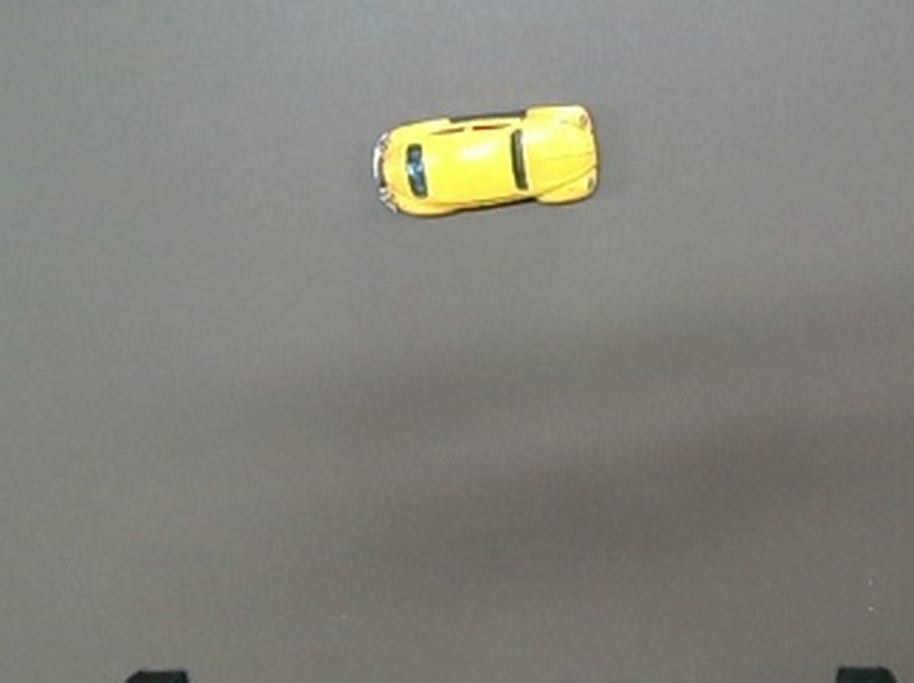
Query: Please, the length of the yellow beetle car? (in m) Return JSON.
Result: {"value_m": 0.111}
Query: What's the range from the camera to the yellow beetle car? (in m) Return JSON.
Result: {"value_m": 0.529}
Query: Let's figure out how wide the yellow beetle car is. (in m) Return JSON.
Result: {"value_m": 0.044}
